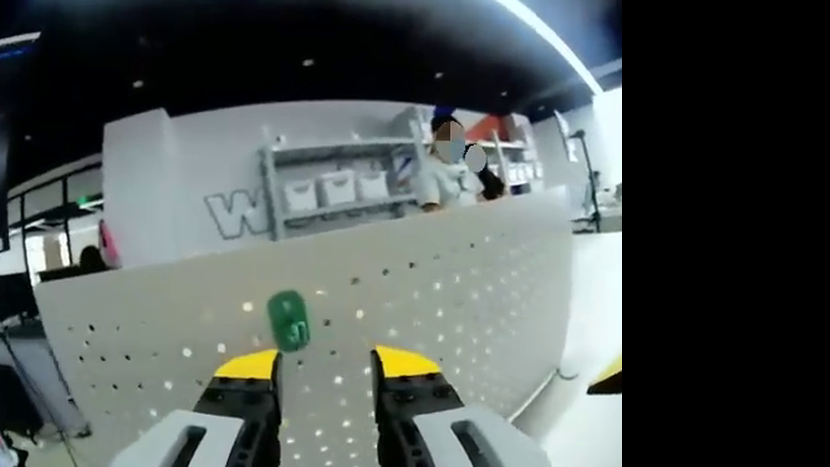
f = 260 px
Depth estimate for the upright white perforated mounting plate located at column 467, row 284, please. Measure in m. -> 0.22
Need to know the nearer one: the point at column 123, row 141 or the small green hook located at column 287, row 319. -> small green hook located at column 287, row 319
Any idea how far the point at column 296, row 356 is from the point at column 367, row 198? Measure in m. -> 2.16
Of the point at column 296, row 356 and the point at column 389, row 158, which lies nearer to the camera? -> point at column 296, row 356
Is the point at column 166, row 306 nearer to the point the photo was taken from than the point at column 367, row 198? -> Yep
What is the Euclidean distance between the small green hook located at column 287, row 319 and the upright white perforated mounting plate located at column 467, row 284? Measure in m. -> 0.17
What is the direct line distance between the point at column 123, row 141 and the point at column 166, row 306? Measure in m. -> 2.91
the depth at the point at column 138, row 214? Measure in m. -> 2.17
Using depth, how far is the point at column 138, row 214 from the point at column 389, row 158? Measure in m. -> 2.74
